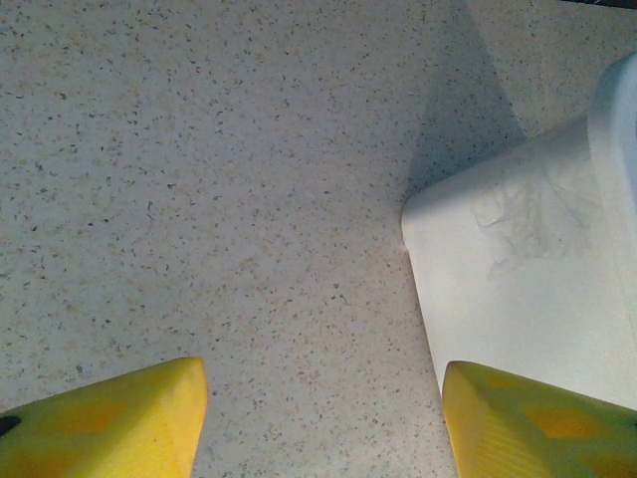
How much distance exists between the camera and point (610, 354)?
161 millimetres

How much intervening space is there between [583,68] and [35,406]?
1.795 ft

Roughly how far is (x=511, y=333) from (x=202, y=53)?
0.266 m

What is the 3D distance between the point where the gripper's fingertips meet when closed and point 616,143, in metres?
0.138

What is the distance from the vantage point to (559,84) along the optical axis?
410mm

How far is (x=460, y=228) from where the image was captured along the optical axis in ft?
0.794

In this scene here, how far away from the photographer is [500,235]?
0.212m

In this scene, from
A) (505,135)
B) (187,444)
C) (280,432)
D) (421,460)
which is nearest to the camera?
(187,444)

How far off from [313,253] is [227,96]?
12.6 cm

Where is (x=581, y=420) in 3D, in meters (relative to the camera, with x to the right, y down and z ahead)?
(0.046, 0.031, 0.066)

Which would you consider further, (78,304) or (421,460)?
(421,460)

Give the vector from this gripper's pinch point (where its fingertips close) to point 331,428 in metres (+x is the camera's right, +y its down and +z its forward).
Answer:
(0.008, 0.101, 0.180)

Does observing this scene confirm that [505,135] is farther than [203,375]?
Yes

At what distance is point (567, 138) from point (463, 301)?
11.9 centimetres

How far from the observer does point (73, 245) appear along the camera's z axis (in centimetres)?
22.5

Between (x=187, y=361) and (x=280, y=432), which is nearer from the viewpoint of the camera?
(x=187, y=361)

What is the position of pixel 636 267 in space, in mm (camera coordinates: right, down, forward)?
(116, 11, 140)

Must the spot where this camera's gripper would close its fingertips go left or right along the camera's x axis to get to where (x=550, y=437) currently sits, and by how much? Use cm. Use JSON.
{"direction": "right", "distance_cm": 3.6}

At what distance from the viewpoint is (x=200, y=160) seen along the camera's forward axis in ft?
0.847

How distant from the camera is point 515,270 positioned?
206mm

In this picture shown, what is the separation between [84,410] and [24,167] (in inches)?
8.20

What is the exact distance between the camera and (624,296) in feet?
0.476

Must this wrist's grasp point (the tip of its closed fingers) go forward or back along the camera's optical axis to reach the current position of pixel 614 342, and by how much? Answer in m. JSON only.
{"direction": "forward", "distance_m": 0.065}

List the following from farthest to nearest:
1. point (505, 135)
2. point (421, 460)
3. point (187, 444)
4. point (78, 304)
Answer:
point (505, 135) → point (421, 460) → point (78, 304) → point (187, 444)

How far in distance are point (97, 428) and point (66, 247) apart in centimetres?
19.3

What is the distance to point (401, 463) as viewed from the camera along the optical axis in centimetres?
29.1

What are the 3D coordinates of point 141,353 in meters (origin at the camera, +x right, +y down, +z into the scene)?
(-0.107, 0.069, 0.233)
